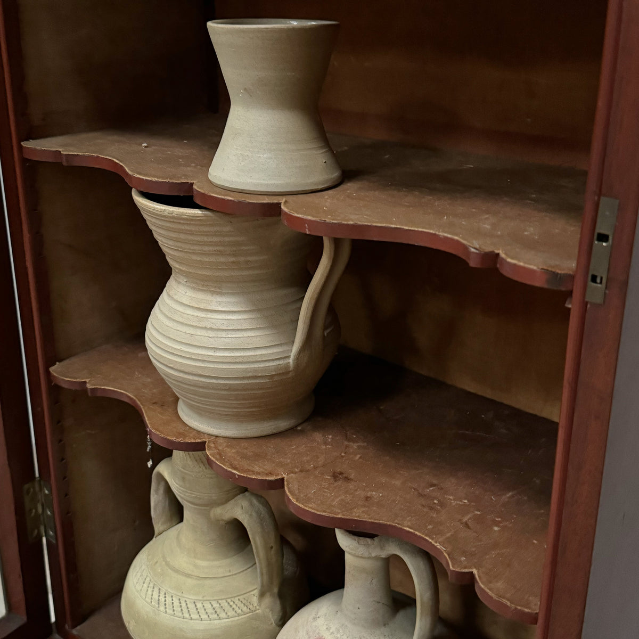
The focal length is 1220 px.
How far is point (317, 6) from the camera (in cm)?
137.5
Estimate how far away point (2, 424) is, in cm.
142.5
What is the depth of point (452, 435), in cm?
129.2
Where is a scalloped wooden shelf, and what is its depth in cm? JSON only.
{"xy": [367, 195], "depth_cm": 112.5}
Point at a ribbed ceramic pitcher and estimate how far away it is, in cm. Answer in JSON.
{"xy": [240, 317], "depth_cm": 122.4}
